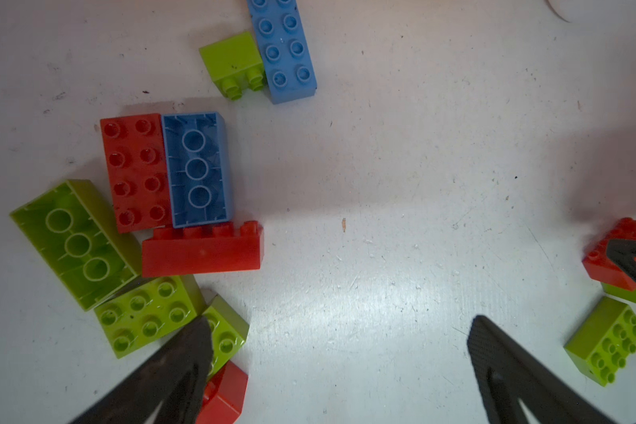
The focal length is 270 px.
**Question:** In the wrist camera image, does the upturned light blue brick at (198, 170) need to be moved right or left to be at the upturned lime green brick at (74, 242)?
**Answer:** left

**Question:** Is the red brick at (135, 171) situated within 7 cm of the tips of the gripper's fingers, straight-line? Return a boolean.
**Answer:** false

**Question:** vertically in the picture, does the upturned lime green brick at (74, 242) go down or up to reach the red brick at (135, 171)?
**Answer:** up

